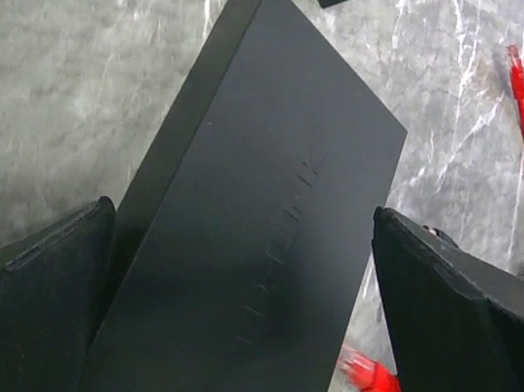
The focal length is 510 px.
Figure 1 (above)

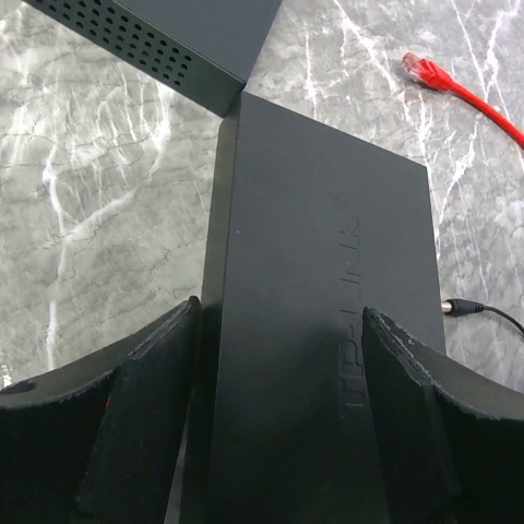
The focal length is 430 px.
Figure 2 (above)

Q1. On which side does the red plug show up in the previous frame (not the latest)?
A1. Right.

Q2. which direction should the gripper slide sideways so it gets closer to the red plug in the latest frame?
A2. Right.

